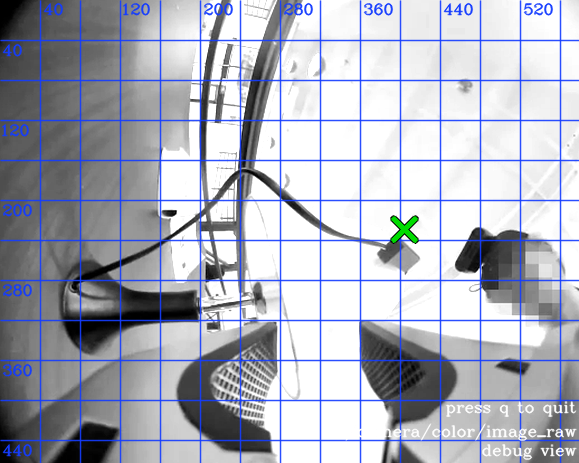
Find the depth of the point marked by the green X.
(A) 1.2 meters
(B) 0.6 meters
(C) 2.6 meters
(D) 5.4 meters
C

